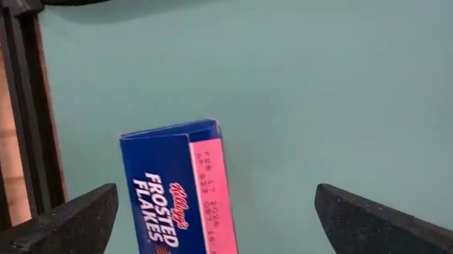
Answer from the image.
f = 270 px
sideways offset of the blue cereal box seen at (172, 154) from fingertips: left: 1.9 cm
the blue cereal box seen at (172, 154) offset above or below gripper aim (wrist camera): up: 1.7 cm
